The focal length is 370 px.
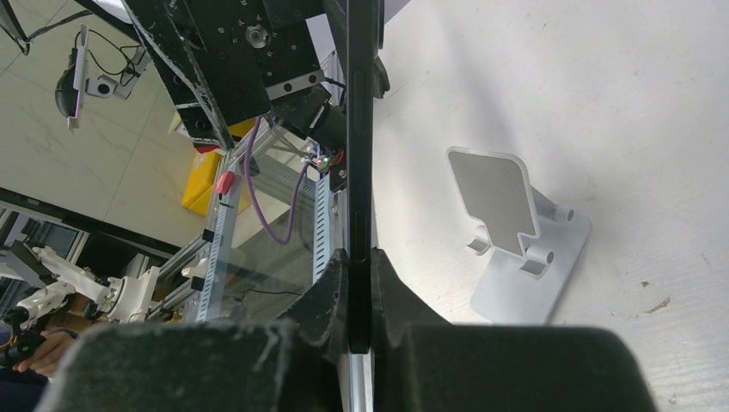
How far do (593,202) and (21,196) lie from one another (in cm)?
289.0

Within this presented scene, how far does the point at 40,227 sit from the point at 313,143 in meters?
2.43

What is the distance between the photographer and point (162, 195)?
2712mm

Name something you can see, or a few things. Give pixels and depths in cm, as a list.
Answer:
- phone (358, 129): 11.9 cm

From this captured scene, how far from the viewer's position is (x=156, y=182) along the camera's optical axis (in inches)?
106.30

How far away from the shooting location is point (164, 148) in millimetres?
2818

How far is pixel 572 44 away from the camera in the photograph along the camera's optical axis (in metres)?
0.39

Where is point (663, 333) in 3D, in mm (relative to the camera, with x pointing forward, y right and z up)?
(244, 198, -83)

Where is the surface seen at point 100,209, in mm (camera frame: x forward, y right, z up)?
(2405, -1733, -4)

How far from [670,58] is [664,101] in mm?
42

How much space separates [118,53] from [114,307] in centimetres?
62.1

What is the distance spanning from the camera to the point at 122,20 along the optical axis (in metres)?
0.47

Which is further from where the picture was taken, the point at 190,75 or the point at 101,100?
the point at 101,100

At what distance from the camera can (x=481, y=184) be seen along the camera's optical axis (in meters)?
0.27

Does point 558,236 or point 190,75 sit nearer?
point 190,75

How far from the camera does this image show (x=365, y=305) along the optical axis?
86 mm

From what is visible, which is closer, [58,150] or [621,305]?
[621,305]

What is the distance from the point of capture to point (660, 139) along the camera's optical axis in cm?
29.1
